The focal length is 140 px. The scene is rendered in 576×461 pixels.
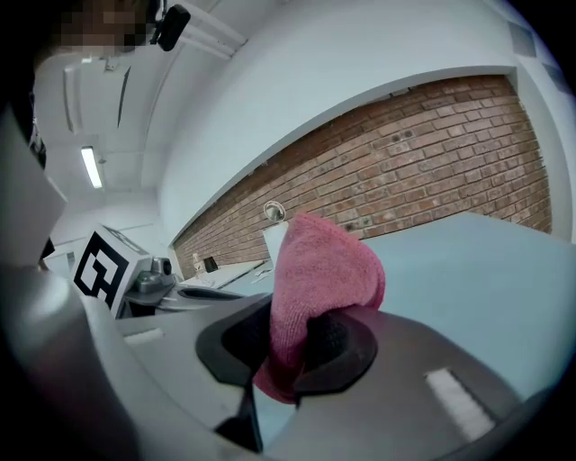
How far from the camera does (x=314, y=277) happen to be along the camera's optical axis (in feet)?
0.284

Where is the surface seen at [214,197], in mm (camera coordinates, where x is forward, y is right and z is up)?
(1155, -706, 267)

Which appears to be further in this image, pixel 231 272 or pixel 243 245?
pixel 243 245

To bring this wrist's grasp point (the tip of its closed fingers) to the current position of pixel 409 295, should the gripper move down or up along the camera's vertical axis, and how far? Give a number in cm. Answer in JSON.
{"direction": "down", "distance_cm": 7.9}

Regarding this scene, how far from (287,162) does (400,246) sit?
2.478 ft

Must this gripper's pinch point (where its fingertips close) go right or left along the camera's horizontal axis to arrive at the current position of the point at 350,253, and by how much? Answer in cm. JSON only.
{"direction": "right", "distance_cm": 5.0}

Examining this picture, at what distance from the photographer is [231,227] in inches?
48.75

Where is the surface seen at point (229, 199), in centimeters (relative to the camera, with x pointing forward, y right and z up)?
(118.8, -56.3, 25.0)

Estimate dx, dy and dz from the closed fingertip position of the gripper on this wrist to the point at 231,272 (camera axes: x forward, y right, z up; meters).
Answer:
(0.857, -0.443, -0.299)

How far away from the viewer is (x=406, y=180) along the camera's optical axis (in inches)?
20.08

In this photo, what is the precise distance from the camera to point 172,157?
5.427 feet

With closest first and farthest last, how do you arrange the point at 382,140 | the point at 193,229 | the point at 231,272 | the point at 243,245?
the point at 382,140
the point at 231,272
the point at 243,245
the point at 193,229

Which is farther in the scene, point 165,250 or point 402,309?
point 165,250

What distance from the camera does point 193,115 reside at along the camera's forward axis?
3.790 feet

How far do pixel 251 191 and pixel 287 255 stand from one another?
1.018 m

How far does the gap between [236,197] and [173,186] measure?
157.3 cm

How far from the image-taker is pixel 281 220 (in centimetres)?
75.9

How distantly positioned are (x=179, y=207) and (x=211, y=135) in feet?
4.119

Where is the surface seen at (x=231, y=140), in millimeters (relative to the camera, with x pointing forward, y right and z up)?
(868, -438, 643)

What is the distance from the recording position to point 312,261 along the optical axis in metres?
0.093

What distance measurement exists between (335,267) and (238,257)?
1330 millimetres

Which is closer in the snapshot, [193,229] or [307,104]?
[307,104]

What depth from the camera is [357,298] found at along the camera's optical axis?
0.262 ft

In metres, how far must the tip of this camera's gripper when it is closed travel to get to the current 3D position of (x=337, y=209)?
0.676

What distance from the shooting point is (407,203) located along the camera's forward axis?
52.6 cm

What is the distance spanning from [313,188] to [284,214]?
22.8cm

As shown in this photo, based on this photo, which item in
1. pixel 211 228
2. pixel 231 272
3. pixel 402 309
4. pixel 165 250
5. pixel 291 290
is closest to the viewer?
pixel 291 290
